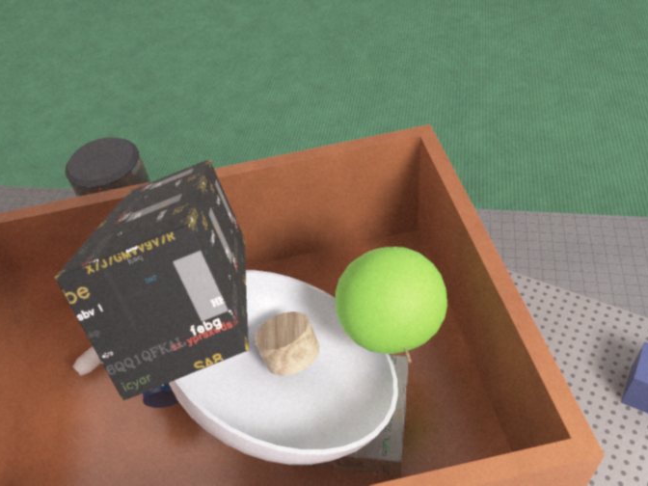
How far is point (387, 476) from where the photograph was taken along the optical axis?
0.453 metres

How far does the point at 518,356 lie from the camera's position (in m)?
0.398

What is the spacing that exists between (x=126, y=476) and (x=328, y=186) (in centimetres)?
28.6

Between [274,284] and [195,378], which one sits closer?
[195,378]

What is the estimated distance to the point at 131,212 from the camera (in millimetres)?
375

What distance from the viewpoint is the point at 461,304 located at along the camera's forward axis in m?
0.508

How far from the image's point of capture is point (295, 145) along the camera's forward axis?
1715mm

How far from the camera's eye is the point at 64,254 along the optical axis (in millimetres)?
541

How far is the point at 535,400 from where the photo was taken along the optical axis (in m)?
0.384

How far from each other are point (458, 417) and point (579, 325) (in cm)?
13.7

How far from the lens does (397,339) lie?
0.421m

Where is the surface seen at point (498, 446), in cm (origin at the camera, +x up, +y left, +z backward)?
(-15.1, -12.9, -46.0)

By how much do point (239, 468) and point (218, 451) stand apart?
0.073ft

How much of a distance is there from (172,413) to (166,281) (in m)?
0.250

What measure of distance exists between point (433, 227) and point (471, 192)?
40.28 inches

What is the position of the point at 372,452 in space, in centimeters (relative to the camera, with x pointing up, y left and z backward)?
(-14.8, -3.4, -43.6)

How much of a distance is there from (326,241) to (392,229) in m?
0.066

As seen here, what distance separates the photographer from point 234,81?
1.956 meters

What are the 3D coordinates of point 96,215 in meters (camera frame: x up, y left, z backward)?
(0.023, 0.191, -0.516)
